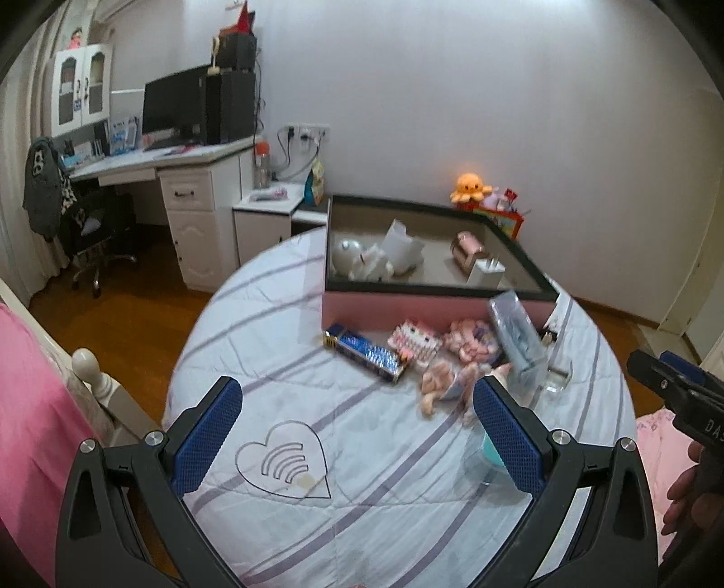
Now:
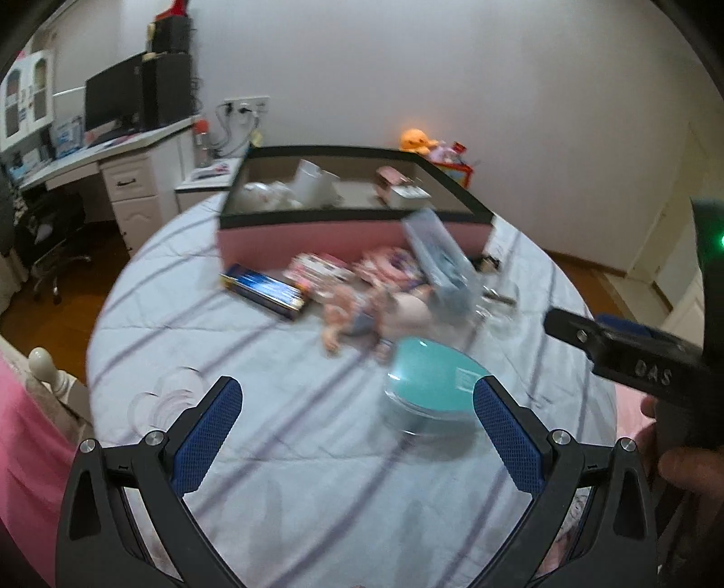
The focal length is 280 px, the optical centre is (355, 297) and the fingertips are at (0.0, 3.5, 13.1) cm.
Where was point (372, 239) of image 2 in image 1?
[460, 312]
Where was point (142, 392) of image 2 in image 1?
[250, 441]
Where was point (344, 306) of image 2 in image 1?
[440, 377]
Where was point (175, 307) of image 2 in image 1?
[276, 358]
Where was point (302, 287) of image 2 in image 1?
[403, 356]
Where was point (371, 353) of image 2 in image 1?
[459, 418]
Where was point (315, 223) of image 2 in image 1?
[415, 296]
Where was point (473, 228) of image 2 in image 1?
[541, 305]
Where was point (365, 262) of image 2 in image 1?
[454, 334]
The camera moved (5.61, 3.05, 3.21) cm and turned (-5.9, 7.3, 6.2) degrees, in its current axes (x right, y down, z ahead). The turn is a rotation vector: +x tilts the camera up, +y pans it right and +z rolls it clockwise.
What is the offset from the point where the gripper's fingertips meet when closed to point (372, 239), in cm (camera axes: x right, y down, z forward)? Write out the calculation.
In image 1: (460, 312)
Lens distortion: too large to triangulate
Estimated depth ~ 25.2 cm
Right of the camera = (x - centre x) * depth / focal length = (372 - 355) * 25.2 / 280 = 1.5 cm
Down from the camera = (y - centre y) * depth / focal length = (239 - 297) * 25.2 / 280 = -5.2 cm
From the fingertips = (right, down, depth) - fingertips = (1.5, -5.2, 25.2) - (0.0, 3.5, 13.1) = (1.5, -8.7, 12.1) cm
Between the fingers? no
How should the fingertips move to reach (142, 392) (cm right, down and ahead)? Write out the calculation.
In image 1: (250, 441)
Lens distortion: too large to triangulate
Estimated depth ~ 14.1 cm
Right of the camera ~ -14.6 cm
Down from the camera ~ 6.5 cm
From the fingertips = (right, down, depth) - fingertips = (-14.6, 6.5, 14.1) - (0.0, 3.5, 13.1) = (-14.6, 3.0, 1.0) cm
Between the fingers? no
